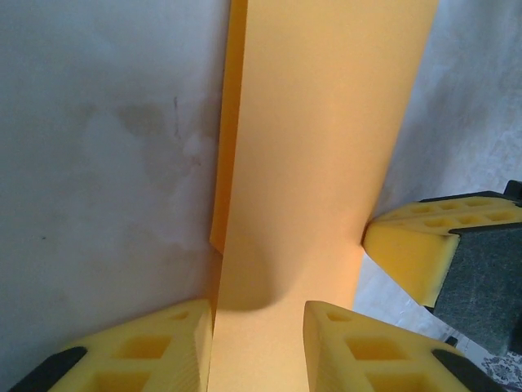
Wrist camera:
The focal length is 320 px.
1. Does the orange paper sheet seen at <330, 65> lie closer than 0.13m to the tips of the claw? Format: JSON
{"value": true}
